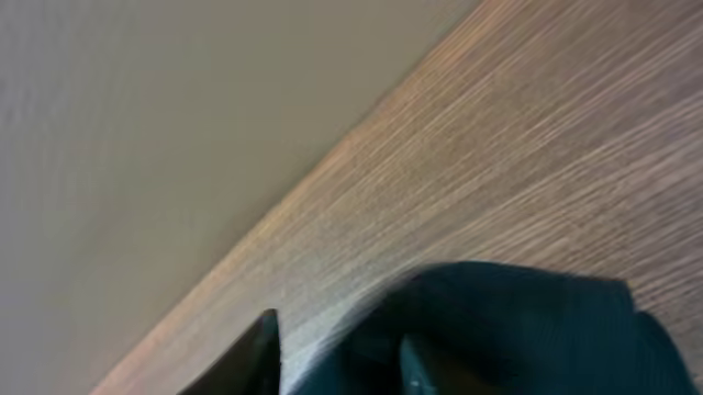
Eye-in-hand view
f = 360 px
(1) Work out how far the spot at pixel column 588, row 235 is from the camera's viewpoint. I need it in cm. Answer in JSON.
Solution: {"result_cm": 15.3}
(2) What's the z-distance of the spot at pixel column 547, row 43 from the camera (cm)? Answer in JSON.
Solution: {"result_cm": 18.8}
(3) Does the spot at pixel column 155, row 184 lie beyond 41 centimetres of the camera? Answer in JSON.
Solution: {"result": false}
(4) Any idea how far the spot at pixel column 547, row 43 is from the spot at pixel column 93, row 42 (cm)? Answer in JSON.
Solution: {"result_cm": 22.1}
